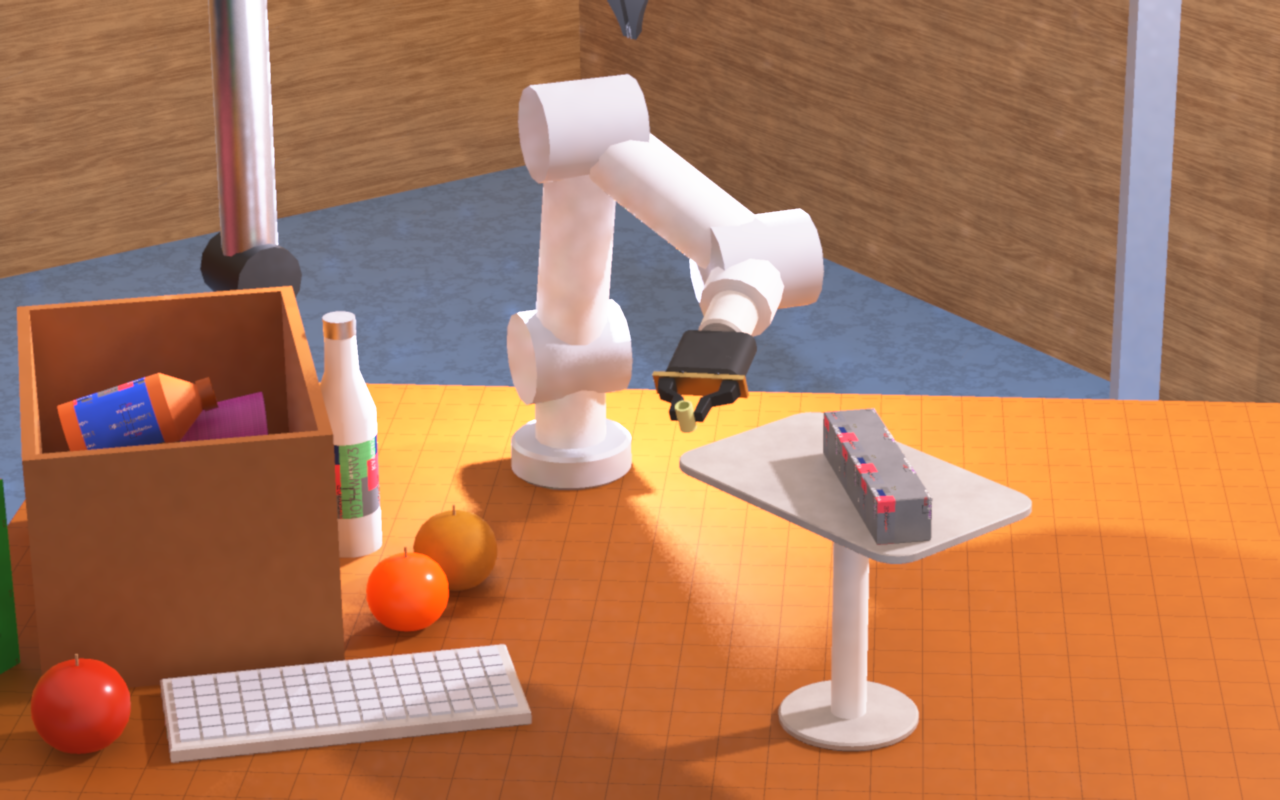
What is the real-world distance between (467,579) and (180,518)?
30.9cm

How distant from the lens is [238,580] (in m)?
2.644

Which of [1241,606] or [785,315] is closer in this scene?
[1241,606]

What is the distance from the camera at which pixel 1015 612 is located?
278.1 centimetres

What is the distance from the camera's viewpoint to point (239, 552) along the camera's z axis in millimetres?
2635

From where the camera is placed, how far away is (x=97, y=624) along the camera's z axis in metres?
2.634

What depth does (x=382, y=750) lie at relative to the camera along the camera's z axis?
2551 mm

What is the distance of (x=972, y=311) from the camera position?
19.457 feet

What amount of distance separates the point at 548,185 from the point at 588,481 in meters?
0.309

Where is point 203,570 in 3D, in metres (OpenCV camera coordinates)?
(-0.374, 0.146, 2.635)

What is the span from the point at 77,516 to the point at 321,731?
0.277 m

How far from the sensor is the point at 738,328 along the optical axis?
2827 mm

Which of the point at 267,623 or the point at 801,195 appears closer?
the point at 267,623

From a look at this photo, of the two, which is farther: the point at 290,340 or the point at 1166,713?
the point at 290,340

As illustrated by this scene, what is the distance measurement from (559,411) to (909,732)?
0.625 meters

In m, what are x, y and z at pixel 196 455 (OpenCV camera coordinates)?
(-0.374, 0.047, 2.595)

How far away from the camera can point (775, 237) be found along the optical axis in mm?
2888
